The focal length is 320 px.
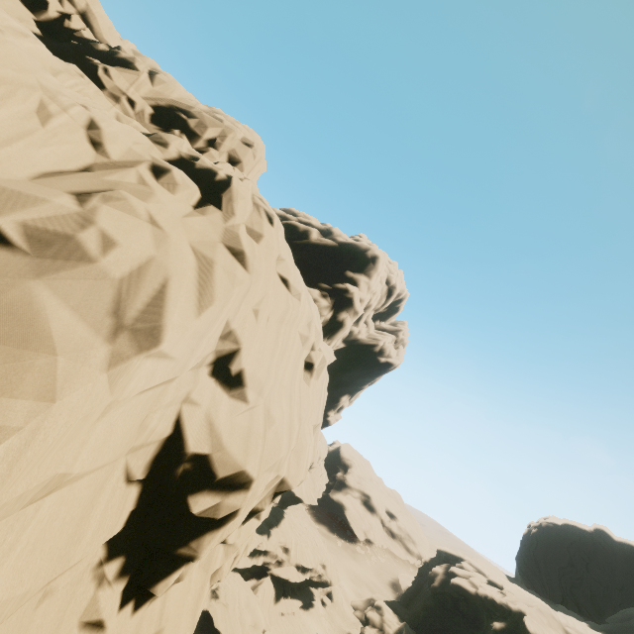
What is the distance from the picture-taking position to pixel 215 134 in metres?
18.6

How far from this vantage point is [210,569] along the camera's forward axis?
1034cm

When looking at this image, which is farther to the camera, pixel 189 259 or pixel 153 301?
pixel 189 259

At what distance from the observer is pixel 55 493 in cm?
532

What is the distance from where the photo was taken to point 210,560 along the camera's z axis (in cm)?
1041

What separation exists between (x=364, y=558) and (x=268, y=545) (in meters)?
50.6

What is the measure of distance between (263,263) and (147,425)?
19.8ft

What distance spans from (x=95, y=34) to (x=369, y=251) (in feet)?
87.6

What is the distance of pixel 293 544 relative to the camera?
153 feet

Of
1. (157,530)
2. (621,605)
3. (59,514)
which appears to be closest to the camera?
(59,514)

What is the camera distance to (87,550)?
20.9 feet

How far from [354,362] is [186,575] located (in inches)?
1246

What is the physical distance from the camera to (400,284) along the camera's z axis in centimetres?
4234

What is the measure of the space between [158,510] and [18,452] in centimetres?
511

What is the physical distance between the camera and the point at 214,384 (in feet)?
29.8

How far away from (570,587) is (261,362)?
2469 inches

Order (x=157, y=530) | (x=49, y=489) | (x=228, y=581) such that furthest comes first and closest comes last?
(x=228, y=581) → (x=157, y=530) → (x=49, y=489)

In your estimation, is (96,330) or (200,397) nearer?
(96,330)

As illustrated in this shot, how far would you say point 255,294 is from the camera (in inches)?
394

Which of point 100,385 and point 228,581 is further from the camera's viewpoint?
point 228,581

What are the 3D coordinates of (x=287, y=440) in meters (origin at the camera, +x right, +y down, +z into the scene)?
(-1.03, 4.35, 11.17)

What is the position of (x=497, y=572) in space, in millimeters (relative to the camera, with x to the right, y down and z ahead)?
(26092, 36814, 45750)

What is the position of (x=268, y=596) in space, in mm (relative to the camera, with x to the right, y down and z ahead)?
(-6062, 35312, 40000)
